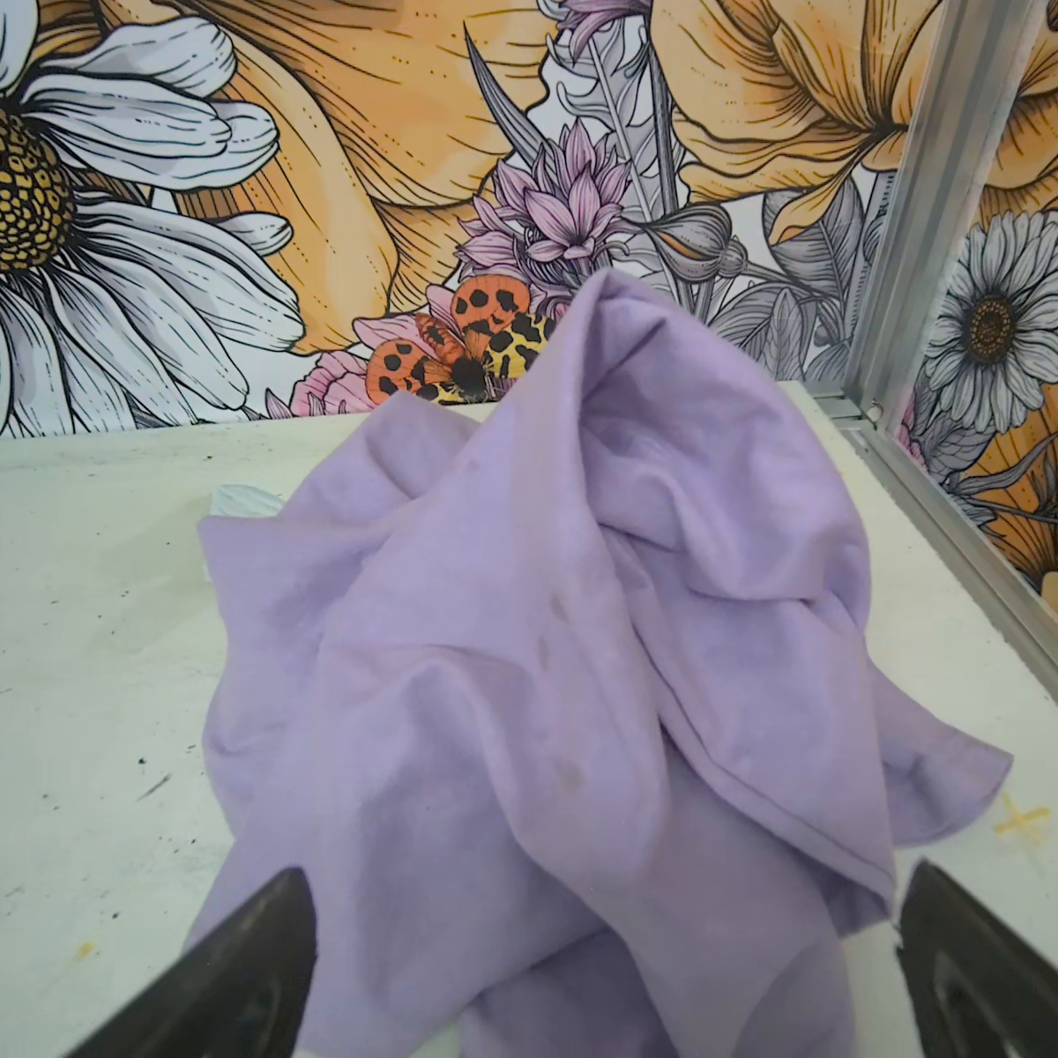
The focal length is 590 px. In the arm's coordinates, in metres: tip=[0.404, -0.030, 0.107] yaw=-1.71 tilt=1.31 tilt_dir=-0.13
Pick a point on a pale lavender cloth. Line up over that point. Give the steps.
Pale lavender cloth: at (567, 736)
Going straight down, the gripper lands at: (604, 1044)
Error right in the image ≈ -0.009 m
Error up in the image ≈ 0.049 m
Image right, in the arm's axes = (cos(yaw), sin(yaw)) = (cos(-1.71), sin(-1.71)) = (-0.139, -0.990)
Image up, in the arm's axes = (-sin(yaw), cos(yaw)) = (0.990, -0.139)
Move = error right × image right + error up × image up = -0.009 × (-0.139, -0.990) + 0.049 × (0.990, -0.139) = (0.050, 0.002) m
Target = tip + move = (0.404, -0.030) + (0.050, 0.002) = (0.454, -0.028) m
Distance to move = √(0.050² + 0.002²) = 0.050 m
Lined up already (within 0.02 m)? 0.050 ≥ 0.02, so no
